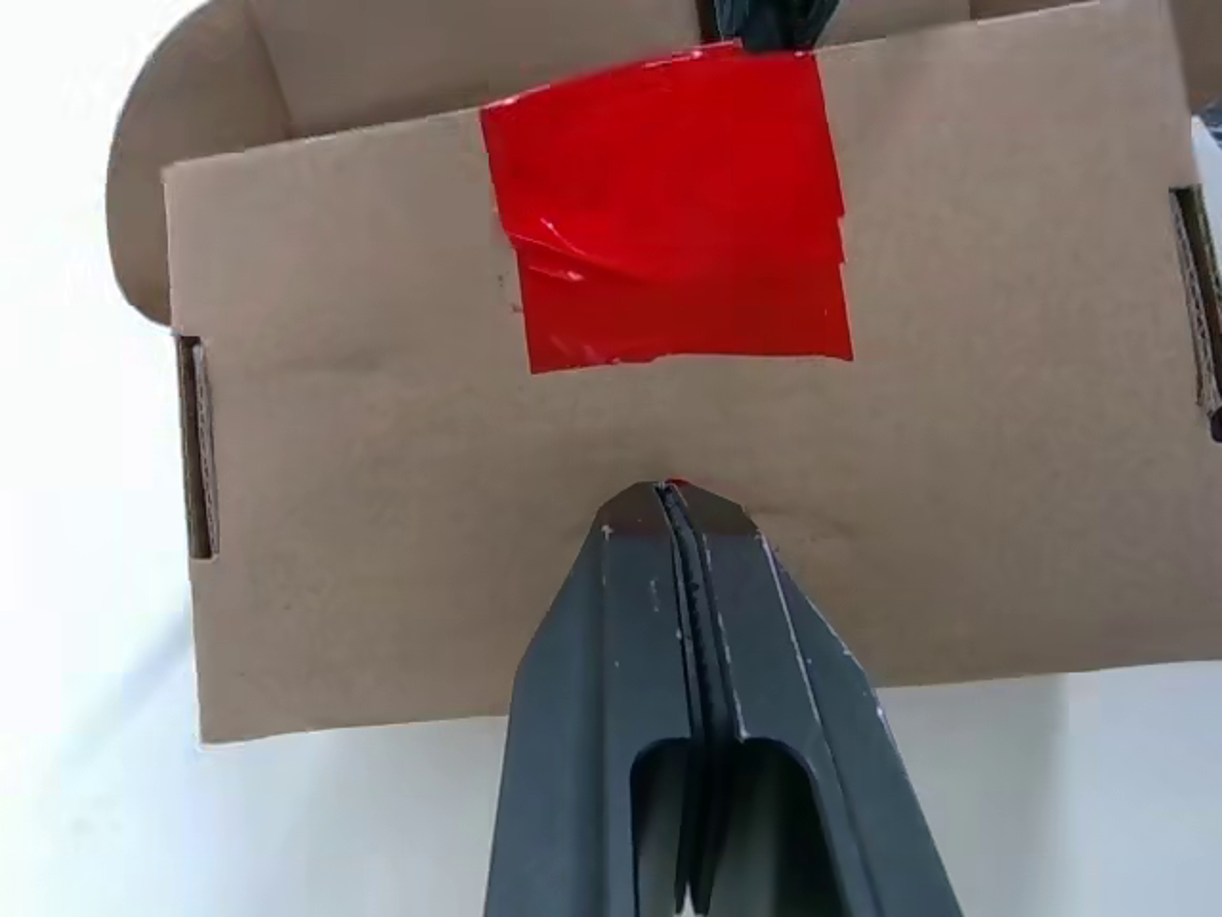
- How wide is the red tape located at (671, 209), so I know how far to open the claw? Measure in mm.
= 47
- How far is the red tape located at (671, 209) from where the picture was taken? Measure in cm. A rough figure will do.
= 11
